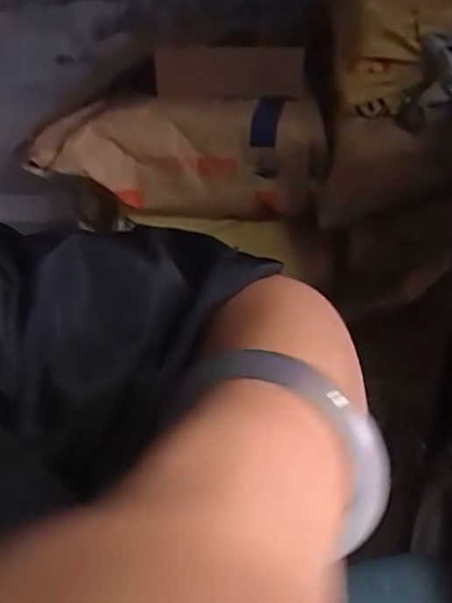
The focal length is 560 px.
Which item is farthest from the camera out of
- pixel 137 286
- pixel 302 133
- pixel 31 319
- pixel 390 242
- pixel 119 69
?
pixel 119 69

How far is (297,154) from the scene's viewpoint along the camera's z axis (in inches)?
37.88

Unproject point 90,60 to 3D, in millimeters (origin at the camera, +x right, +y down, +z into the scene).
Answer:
(-337, -597, 1401)

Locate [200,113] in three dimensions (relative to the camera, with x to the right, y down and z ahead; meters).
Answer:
(-0.045, -0.333, 1.007)

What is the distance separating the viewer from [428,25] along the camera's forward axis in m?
0.975

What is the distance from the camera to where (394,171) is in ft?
3.224

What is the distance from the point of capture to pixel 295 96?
3.385 ft

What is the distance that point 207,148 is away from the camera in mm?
999

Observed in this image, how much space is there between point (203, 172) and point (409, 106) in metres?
0.361

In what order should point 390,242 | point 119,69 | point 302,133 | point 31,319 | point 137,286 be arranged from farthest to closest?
point 119,69 → point 390,242 → point 302,133 → point 137,286 → point 31,319

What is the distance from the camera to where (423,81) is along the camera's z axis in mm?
945

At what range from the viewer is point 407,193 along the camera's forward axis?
0.996m

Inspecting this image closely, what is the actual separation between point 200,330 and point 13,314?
0.076 metres

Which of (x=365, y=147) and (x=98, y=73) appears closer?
(x=365, y=147)

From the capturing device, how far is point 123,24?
1260 millimetres

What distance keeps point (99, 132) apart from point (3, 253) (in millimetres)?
845

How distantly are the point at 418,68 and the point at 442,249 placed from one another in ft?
1.094

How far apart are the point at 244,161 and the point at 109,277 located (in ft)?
2.651

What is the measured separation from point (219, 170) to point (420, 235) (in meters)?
0.400

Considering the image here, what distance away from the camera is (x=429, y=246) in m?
1.091

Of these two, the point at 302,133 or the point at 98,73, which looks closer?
the point at 302,133

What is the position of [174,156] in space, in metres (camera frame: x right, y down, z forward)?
(-0.093, -0.261, 1.018)

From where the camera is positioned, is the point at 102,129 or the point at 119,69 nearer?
the point at 102,129
